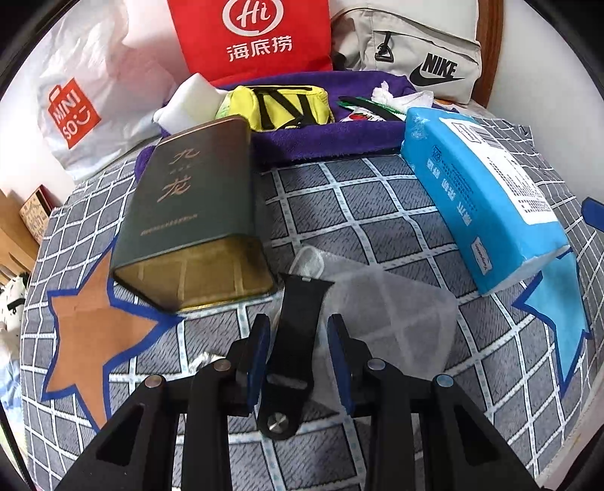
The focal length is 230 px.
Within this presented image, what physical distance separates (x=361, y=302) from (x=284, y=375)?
0.06 meters

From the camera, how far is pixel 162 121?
16.3 cm

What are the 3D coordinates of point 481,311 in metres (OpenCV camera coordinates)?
(0.123, 0.033, 0.117)

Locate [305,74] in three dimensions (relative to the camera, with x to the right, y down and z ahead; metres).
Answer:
(0.012, -0.292, 0.273)

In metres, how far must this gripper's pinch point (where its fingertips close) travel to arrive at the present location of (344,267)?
0.04

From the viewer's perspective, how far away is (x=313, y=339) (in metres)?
0.12

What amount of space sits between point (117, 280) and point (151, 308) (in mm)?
52

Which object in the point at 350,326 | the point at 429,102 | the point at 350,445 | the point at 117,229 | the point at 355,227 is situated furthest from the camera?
the point at 429,102

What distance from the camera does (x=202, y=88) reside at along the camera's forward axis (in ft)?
0.60

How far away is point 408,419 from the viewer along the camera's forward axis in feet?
0.17

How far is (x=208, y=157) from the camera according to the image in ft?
0.37

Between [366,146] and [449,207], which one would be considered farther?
[366,146]

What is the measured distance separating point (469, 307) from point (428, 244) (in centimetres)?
5.4

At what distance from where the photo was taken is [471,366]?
101 millimetres

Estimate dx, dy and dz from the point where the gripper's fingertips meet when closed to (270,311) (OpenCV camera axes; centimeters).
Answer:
(-1.6, -0.7, 0.1)

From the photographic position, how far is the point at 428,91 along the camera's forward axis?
0.641 feet

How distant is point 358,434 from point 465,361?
3.00 inches

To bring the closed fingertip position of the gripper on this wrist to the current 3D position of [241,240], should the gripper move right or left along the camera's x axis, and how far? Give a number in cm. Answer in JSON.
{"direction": "left", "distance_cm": 2.2}

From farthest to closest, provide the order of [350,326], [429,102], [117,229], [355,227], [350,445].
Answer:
[429,102], [117,229], [355,227], [350,326], [350,445]

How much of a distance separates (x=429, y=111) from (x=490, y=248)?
0.417 ft

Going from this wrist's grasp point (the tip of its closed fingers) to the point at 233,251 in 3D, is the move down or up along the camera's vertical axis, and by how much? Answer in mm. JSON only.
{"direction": "up", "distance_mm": 39}

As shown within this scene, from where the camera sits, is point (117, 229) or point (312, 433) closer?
point (312, 433)

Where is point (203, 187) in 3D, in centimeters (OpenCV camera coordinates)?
(-4.5, -3.6, 9.9)

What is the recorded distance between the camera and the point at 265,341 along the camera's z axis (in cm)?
10.3

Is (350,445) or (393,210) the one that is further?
(393,210)

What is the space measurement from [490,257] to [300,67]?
36.3 cm

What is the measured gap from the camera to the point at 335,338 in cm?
10.3
